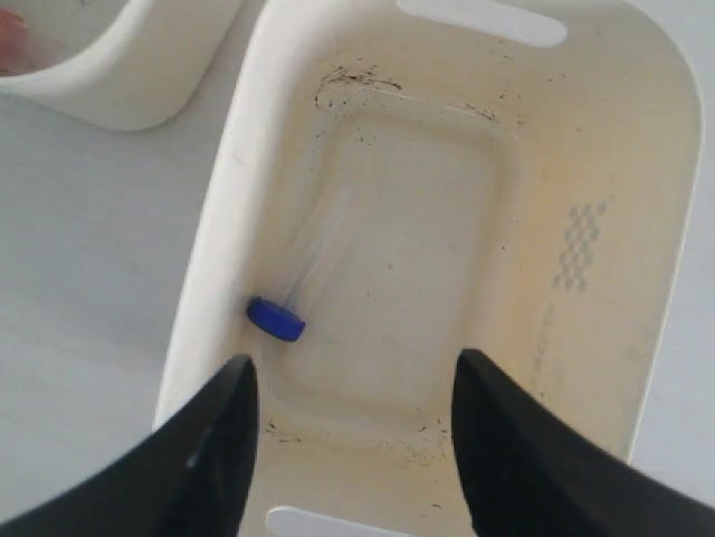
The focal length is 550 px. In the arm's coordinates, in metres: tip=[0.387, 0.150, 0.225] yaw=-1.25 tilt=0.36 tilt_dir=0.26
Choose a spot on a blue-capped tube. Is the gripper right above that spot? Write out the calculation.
Blue-capped tube: at (294, 285)
Going straight down, the gripper lands at: (340, 297)
Offset right in the image ≈ -0.028 m
Offset up in the image ≈ 0.006 m
Image right, in the arm's axes = (cos(yaw), sin(yaw)) = (cos(-1.25), sin(-1.25)) = (0.315, -0.949)
Image up, in the arm's axes = (-sin(yaw), cos(yaw)) = (0.949, 0.315)
Move = offset right × image right + offset up × image up = -0.028 × (0.315, -0.949) + 0.006 × (0.949, 0.315) = (-0.003, 0.028) m
New position = tip + move = (0.387, 0.150) + (-0.003, 0.028) = (0.384, 0.178) m
Length of the move = √((-0.003)² + 0.028²) = 0.028 m
Lined up (within 0.02 m)? 0.028 ≥ 0.02, so no
